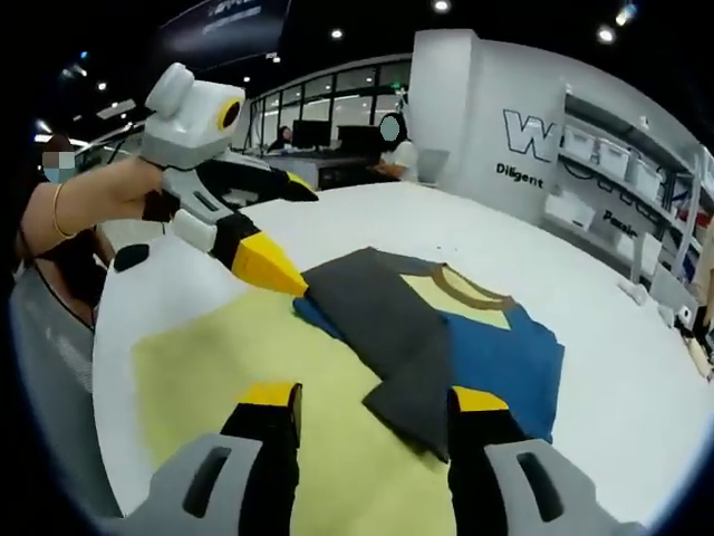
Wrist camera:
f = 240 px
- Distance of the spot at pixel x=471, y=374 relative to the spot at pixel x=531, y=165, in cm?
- 253.7 cm
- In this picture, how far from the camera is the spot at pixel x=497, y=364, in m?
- 0.203 m
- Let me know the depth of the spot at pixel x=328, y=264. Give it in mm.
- 332 mm
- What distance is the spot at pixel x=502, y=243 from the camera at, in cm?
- 50.4 cm
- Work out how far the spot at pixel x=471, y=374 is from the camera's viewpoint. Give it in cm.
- 19.3 cm
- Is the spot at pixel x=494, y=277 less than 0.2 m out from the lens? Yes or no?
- No
